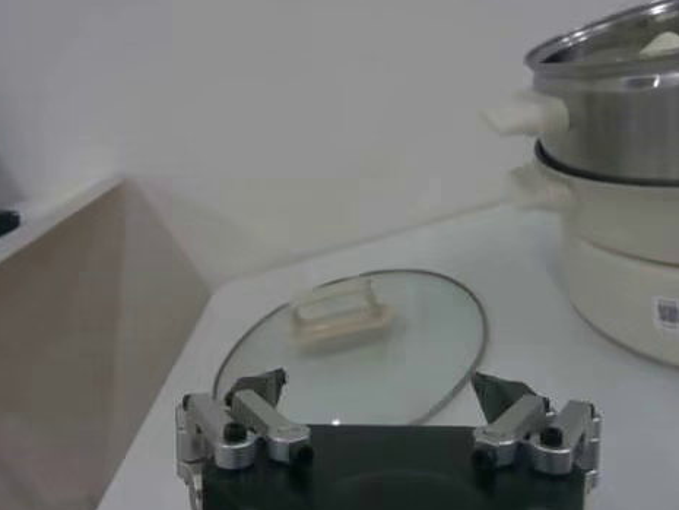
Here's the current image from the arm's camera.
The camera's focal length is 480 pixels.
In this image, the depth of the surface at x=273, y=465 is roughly 14.4 cm.
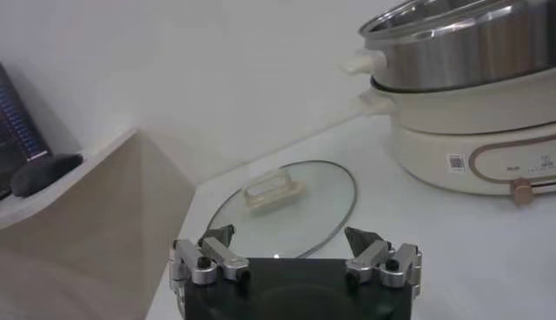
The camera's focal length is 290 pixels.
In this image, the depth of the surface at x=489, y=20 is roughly 23.8 cm.
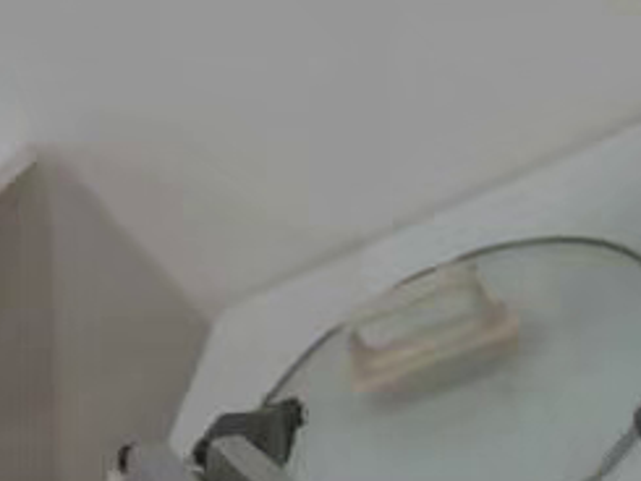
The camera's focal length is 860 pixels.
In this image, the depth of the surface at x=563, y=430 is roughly 42.4 cm.
